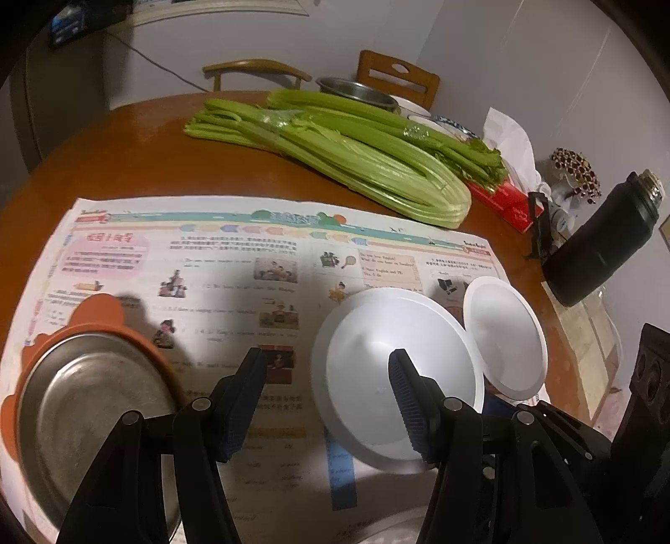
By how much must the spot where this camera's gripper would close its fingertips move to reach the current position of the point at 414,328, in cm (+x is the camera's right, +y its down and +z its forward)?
(5.4, -0.8, 2.8)

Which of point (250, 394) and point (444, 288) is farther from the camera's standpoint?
point (444, 288)

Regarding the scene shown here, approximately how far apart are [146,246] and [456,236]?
0.344 meters

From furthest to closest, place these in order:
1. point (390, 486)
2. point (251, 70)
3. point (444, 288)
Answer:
point (251, 70)
point (444, 288)
point (390, 486)

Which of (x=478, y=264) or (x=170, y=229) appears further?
(x=478, y=264)

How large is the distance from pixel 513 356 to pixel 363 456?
0.599ft

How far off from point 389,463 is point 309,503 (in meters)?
0.067

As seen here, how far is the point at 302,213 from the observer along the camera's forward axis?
245mm

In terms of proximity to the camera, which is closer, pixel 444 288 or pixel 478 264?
pixel 444 288

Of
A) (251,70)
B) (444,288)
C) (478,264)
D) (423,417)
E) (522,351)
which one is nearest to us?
(423,417)

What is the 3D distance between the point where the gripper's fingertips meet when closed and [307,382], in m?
0.045

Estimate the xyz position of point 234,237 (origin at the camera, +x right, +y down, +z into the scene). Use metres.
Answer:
(-0.082, -0.042, 0.209)

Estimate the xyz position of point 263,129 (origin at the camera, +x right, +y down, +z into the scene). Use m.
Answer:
(-0.082, -0.193, 0.268)

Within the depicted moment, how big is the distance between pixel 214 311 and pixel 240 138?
0.247m

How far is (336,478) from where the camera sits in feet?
0.426

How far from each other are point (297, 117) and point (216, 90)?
1.038m

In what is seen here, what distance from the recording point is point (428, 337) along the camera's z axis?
157 mm

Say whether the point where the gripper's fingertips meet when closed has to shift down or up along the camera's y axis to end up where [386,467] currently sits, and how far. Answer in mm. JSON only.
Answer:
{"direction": "down", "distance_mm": 49}

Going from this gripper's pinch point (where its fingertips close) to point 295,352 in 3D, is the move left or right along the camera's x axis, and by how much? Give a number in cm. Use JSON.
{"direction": "left", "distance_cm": 2.4}

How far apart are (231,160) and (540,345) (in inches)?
15.16

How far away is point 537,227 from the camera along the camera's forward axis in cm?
28.6

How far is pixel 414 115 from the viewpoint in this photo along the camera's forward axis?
0.403 meters

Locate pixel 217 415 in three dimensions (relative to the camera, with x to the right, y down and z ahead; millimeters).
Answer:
(-36, 42, 70)

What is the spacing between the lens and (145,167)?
0.772ft

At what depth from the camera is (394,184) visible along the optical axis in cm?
25.9

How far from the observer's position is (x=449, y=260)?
10.55 inches

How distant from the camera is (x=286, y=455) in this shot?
131 millimetres
